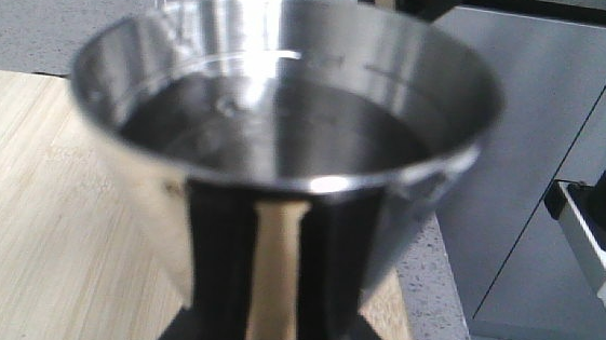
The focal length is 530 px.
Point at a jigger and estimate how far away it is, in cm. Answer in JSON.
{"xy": [281, 134], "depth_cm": 9.4}
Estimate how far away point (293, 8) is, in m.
0.097
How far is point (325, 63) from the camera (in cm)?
9.7
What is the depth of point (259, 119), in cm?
9.4
